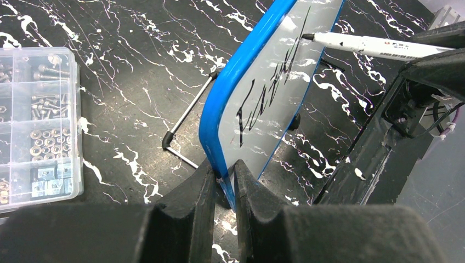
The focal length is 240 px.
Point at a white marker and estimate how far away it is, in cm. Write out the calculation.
Position in the image: (380, 47)
Edge pixels: (376, 56), (378, 38)
Apparent size = sqrt((378 - 376)^2 + (56 - 38)^2) = 18 px
Physical size ≈ 1.0 cm
Depth = focal length * physical size / apparent size = 240 * 1.0 / 18 = 13.3 cm
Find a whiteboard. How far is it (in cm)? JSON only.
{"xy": [262, 83], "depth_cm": 10.9}
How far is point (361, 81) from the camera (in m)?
0.469
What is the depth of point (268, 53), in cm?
9.5
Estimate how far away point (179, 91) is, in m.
0.382
